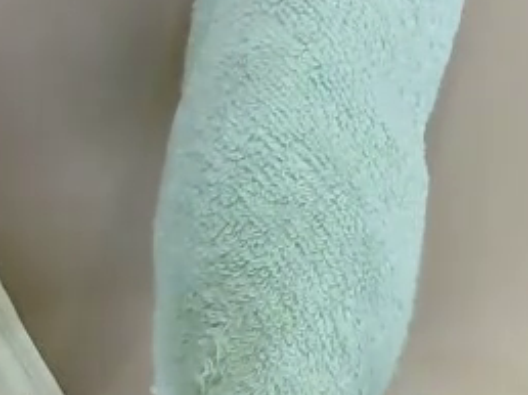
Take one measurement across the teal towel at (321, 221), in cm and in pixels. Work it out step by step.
Actual span ≈ 6.0 cm
Endpoints: (161, 194), (421, 238)
Apparent span = √((421 - 161)² + (238 - 194)²) = 264 px
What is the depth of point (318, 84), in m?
0.158
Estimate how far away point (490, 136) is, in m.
0.286
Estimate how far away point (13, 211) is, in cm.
29.5
